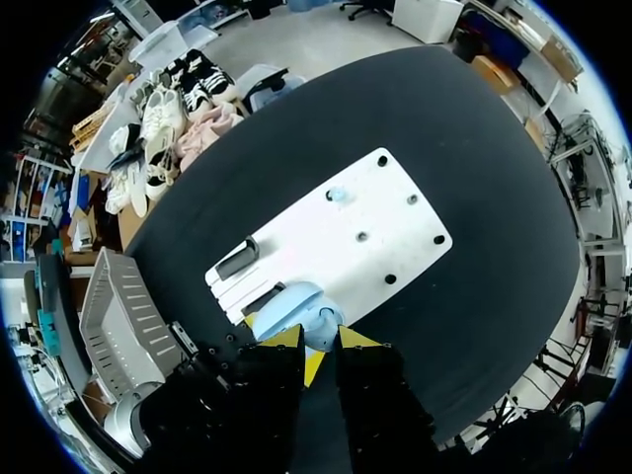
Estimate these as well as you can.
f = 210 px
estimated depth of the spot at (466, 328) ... 23.2 centimeters
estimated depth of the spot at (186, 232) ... 27.0 centimeters
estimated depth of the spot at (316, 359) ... 11.2 centimeters
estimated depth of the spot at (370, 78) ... 25.7 centimeters
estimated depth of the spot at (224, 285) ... 25.1 centimeters
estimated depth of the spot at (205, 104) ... 50.8 centimeters
